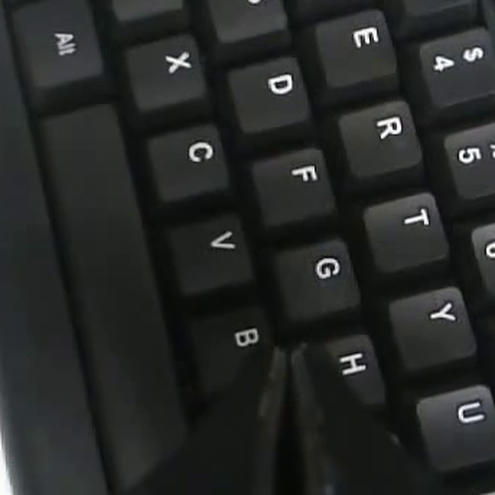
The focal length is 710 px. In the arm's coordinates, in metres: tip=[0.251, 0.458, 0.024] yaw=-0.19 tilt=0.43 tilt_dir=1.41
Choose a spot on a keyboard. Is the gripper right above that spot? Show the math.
Keyboard: pixel (381, 142)
Where the gripper would land: (286, 420)
Error right in the image ≈ 0.018 m
Error up in the image ≈ 0.054 m
Image right, in the arm's axes = (cos(yaw), sin(yaw)) = (cos(-0.19), sin(-0.19)) = (0.982, -0.189)
Image up, in the arm's axes = (-sin(yaw), cos(yaw)) = (0.189, 0.982)
Move = error right × image right + error up × image up = 0.018 × (0.982, -0.189) + 0.054 × (0.189, 0.982) = (0.028, 0.050) m
Target = tip + move = (0.251, 0.458) + (0.028, 0.050) = (0.279, 0.508) m
Length of the move = √(0.028² + 0.050²) = 0.057 m
Lined up (within 0.02 m)? 0.057 ≥ 0.02, so no
